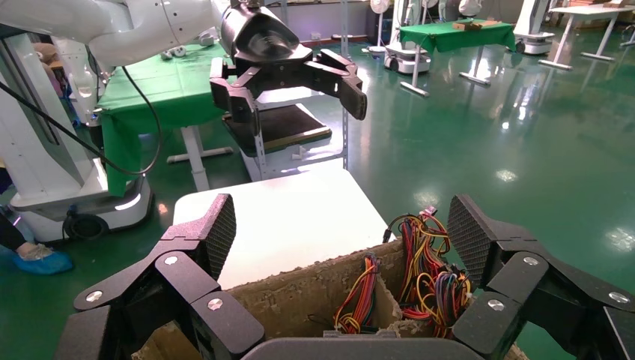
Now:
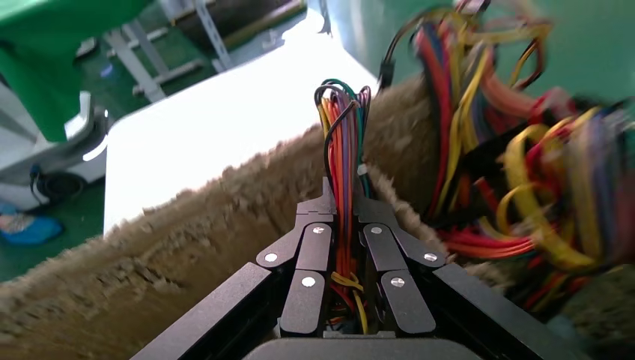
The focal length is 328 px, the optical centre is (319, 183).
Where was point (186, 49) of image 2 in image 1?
[221, 135]
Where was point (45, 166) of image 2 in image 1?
[80, 208]
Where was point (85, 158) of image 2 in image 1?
[117, 209]
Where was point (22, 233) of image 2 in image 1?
[35, 262]
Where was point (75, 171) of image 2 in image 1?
[102, 217]
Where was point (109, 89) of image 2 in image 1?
[147, 152]
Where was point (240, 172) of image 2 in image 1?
[322, 264]
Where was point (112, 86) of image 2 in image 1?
[150, 150]
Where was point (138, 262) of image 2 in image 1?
[272, 293]
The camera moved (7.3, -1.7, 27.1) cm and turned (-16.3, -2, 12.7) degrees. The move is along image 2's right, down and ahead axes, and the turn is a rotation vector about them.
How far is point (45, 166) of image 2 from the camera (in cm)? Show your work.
In image 1: (80, 208)
Lens distortion: small
With the camera's turn undone = (80, 208) rotated by (16.3, 2, -12.7) degrees = (99, 165)
Parallax in x = 99 - 45 = 54 px
Pixels from centre = 99 - 319 = -220 px
Depth = (focal length × move right - pixels from centre × move ahead) / parallax = (328 × 7.3 - (-220) × 27.1) / 54 = (2394.4 - (-5962)) / 54 = 8356.4 / 54 = 154.7 cm
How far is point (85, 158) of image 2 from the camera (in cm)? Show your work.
In image 1: (117, 209)
Lens distortion: small
With the camera's turn undone = (117, 209) rotated by (16.3, 2, -12.7) degrees = (133, 158)
Parallax in x = 133 - 85 = 48 px
Pixels from centre = 133 - 319 = -186 px
Depth = (focal length × move right - pixels from centre × move ahead) / parallax = (328 × 7.3 - (-186) × 27.1) / 48 = (2394.4 - (-5040.6)) / 48 = 7435 / 48 = 154.9 cm
